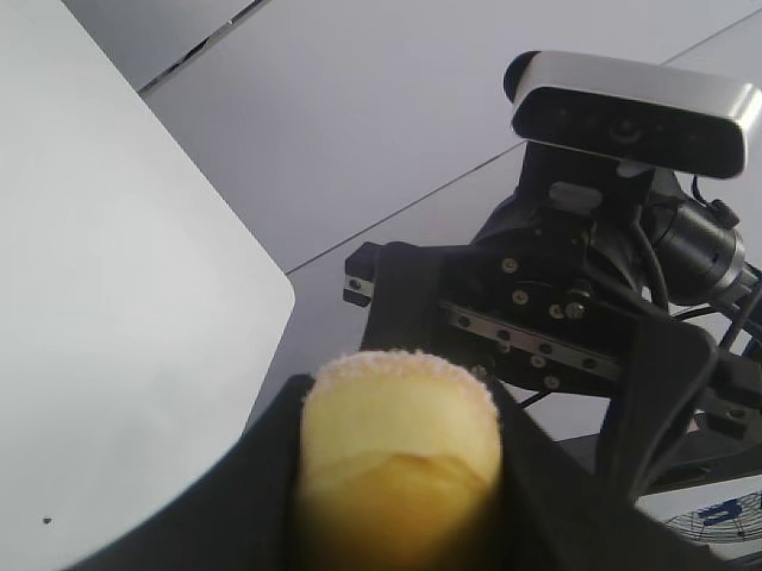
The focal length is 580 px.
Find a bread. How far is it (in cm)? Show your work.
Position in the image: (400, 466)
Opposite edges: (301, 461), (500, 461)
Span in pixels = 500 − 301 = 199 px
Physical span ≈ 2.9 cm
Distance from the camera = focal length × physical span / span in pixels = 580 × 2.9 / 199 = 8.5 cm
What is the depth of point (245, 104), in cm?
80.4
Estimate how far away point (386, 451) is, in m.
0.08
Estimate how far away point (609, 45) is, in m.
0.75
